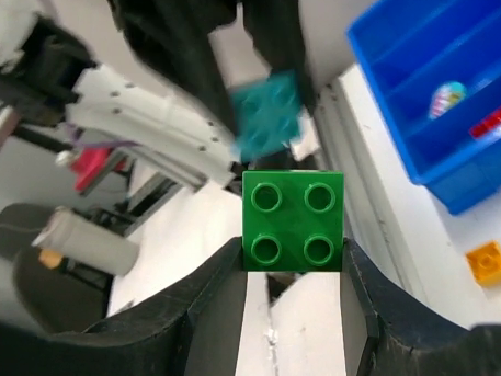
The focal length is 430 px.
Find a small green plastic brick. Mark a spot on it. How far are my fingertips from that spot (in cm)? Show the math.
Where the fingertips would meet: pixel (292, 248), depth ≈ 14.9 cm
Small green plastic brick: pixel (292, 207), depth ≈ 13.0 cm
Forward = object depth - fingertip depth = 13.0 - 14.9 = -1.9 cm
Right of the fingertips ≈ 0.0 cm
Down from the fingertips ≈ -1.5 cm
Total distance = √(forward² + right² + down²) = √((-1.9)² + 0.0² + (-1.5)²) = 2.4 cm
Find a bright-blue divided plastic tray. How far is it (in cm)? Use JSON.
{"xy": [465, 21], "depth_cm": 57.0}
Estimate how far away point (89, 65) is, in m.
0.469
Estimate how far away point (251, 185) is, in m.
0.131
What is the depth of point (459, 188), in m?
0.431
